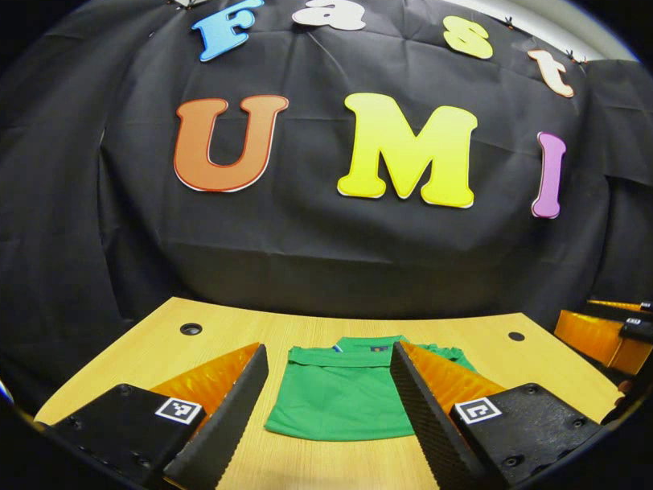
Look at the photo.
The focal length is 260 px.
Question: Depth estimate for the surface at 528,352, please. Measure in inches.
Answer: Its depth is about 16.2 inches.

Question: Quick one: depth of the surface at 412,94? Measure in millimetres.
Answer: The surface at 412,94 sits about 550 millimetres away.

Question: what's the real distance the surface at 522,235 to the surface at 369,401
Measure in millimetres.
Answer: About 581 millimetres apart.

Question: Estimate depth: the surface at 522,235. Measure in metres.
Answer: 0.535 metres, roughly.

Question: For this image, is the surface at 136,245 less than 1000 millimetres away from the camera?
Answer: Yes

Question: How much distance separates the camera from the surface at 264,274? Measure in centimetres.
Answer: 61.9 centimetres.

